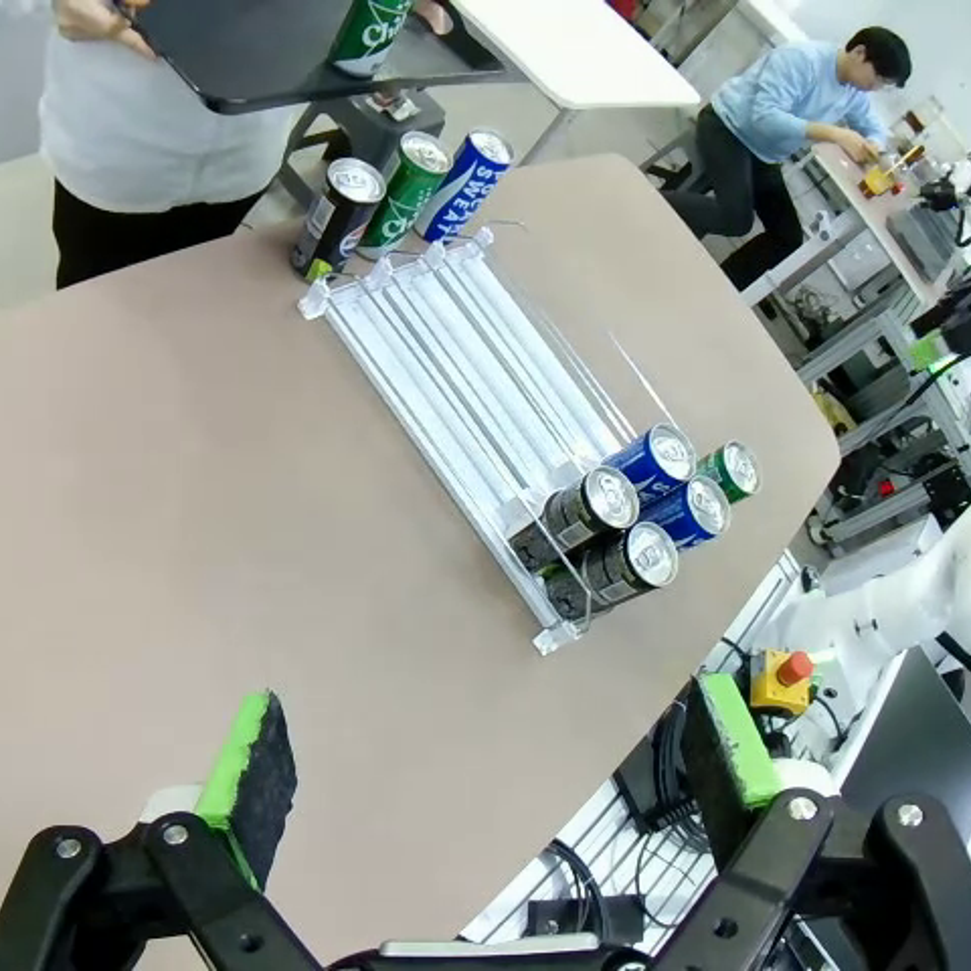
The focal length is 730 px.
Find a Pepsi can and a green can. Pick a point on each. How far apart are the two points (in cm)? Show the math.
Pepsi can: pixel (690, 514), depth ≈ 56.6 cm
Green can: pixel (421, 156), depth ≈ 60.0 cm
Gap across the image ≈ 38.2 cm
Depth gap = 60.0 − 56.6 = 3.4 cm
Distance = √(gap across the image² + depth gap²) = √(38.2² + 3.4²) = 38.4 cm
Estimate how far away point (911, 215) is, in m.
1.787
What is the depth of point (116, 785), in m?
0.426
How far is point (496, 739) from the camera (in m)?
0.567
